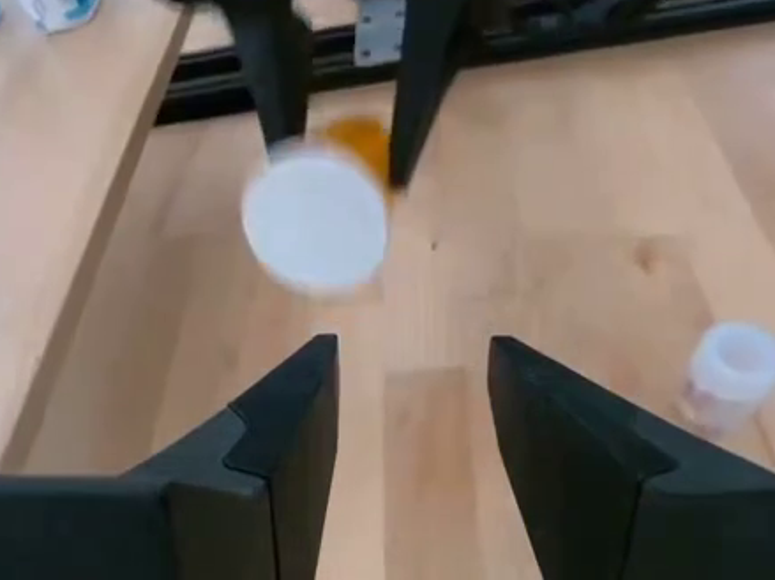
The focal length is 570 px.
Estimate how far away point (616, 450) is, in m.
0.063
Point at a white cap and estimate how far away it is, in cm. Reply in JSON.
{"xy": [313, 208], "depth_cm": 17.0}
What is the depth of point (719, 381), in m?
0.246
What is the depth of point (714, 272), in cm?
33.4
